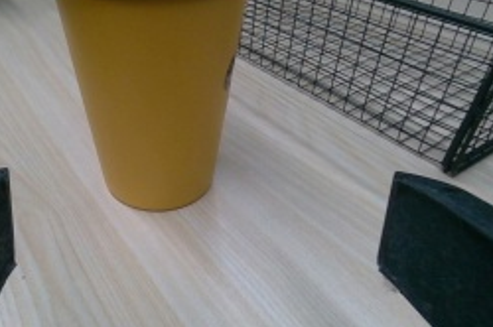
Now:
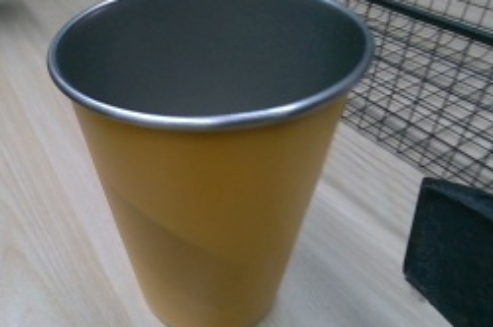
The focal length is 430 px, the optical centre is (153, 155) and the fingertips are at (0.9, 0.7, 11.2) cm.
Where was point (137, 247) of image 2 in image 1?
[102, 121]
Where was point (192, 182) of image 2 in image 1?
[141, 43]
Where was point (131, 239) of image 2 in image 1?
[97, 114]
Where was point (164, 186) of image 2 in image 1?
[122, 49]
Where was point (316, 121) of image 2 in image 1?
out of view
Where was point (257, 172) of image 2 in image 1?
[185, 36]
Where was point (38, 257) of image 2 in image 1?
[20, 165]
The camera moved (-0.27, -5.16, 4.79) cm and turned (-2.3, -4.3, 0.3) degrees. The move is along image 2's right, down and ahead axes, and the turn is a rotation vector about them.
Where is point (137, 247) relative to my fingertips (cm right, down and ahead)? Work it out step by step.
Same point in image 1: (102, 121)
Lens distortion: small
With the camera's turn undone = (102, 121) rotated by (2.3, 4.3, -0.3) degrees = (134, 104)
Parallax in y = 104 - 247 = -143 px
Pixels from centre = 104 - 155 = -51 px
Depth = (focal length * move down - pixels from centre * move ahead) / parallax = (430 * (-5.16) - (-51) * 4.79) / (-143) = (-2218.8 - (-244.29)) / (-143) = -1974.51 / (-143) = 13.8 cm
Right of the camera = (x - centre x) * depth / focal length = (137 - 153) * 13.8 / 430 = -0.5 cm
Down from the camera = (y - centre y) * depth / focal length = (247 - 155) * 13.8 / 430 = 3.0 cm
From the fingertips = (right, down, depth) - fingertips = (-0.5, 3.0, 13.8) - (0.9, 0.7, 11.2) = (-1.4, 2.3, 2.6) cm
Would closing now pinch that exact spot? no
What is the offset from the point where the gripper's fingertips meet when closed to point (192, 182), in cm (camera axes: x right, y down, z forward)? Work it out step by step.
Same point in image 1: (141, 43)
Lens distortion: small
With the camera's turn undone = (141, 43) rotated by (2.3, 4.3, -0.3) degrees = (173, 24)
Parallax in y = 24 - 182 = -158 px
Pixels from centre = 24 - 155 = -131 px
Depth = (focal length * move down - pixels from centre * move ahead) / parallax = (430 * (-5.16) - (-131) * 4.79) / (-158) = (-2218.8 - (-627.49)) / (-158) = -1591.31 / (-158) = 10.1 cm
Right of the camera = (x - centre x) * depth / focal length = (192 - 153) * 10.1 / 430 = 0.9 cm
Down from the camera = (y - centre y) * depth / focal length = (182 - 155) * 10.1 / 430 = 0.6 cm
From the fingertips = (right, down, depth) - fingertips = (0.9, 0.6, 10.1) - (0.9, 0.7, 11.2) = (0.0, -0.1, -1.1) cm
Would closing now pinch that exact spot? yes
